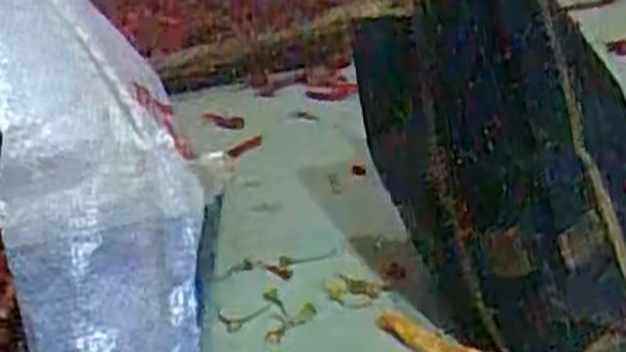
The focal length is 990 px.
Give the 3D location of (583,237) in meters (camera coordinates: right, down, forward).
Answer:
(0.171, 0.039, 0.631)

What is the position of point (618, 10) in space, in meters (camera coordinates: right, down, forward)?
(0.520, -0.281, 1.683)

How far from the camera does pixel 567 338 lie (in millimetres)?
639

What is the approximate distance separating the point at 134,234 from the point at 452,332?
37.8 cm

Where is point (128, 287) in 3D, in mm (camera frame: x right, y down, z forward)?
(-65, 39, 351)

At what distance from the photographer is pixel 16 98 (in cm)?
34.7

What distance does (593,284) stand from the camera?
2.078ft

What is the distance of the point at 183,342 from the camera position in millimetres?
414

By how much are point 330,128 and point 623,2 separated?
86.5 centimetres

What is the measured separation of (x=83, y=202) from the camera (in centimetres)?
34.7

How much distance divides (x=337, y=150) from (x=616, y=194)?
16.86 inches

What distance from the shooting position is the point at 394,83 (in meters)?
0.68

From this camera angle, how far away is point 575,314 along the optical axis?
25.08 inches

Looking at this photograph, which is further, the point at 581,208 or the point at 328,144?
the point at 328,144

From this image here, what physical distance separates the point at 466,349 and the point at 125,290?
1.177 ft

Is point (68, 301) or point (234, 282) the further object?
point (234, 282)

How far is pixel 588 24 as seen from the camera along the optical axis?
1.65 m

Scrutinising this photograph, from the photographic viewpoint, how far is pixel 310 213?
2.993ft

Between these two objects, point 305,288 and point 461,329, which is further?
point 305,288

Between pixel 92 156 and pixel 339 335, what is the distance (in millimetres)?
376

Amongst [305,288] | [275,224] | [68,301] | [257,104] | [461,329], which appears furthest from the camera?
[257,104]

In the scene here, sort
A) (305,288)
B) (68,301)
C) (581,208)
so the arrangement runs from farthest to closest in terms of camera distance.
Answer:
(305,288)
(581,208)
(68,301)

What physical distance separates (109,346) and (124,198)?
52 mm
